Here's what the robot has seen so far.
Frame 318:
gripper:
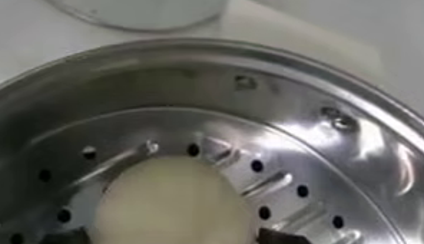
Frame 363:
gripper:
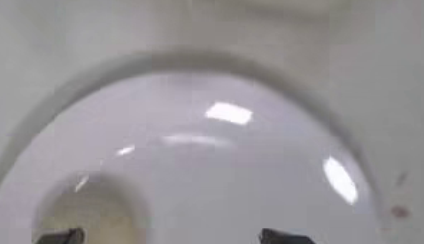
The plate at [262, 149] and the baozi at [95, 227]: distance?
14.6cm

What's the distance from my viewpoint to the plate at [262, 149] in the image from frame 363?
38.3cm

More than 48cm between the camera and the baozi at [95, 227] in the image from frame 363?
No

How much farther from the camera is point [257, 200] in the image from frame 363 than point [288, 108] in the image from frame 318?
16.2cm

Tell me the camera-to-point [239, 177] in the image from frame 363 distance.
38.3cm

